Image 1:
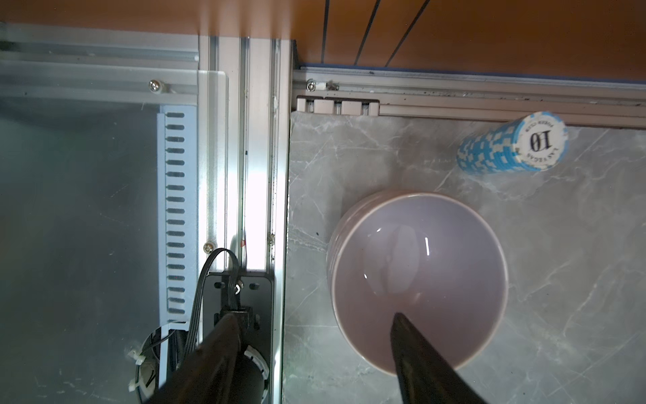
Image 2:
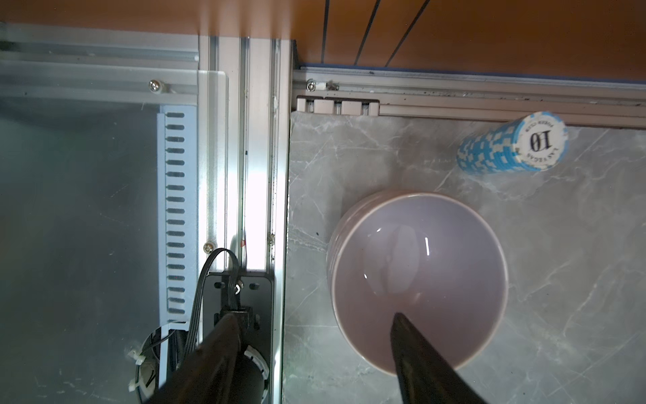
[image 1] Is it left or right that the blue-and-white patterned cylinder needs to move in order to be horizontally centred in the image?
left
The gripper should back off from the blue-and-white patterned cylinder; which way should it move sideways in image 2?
left
